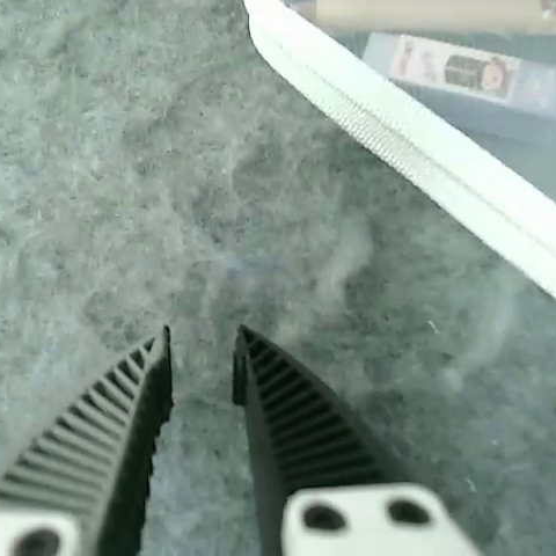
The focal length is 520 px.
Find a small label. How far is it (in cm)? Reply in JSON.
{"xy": [426, 63], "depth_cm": 15.3}
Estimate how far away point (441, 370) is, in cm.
15.0
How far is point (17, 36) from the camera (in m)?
0.182
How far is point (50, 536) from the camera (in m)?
0.071
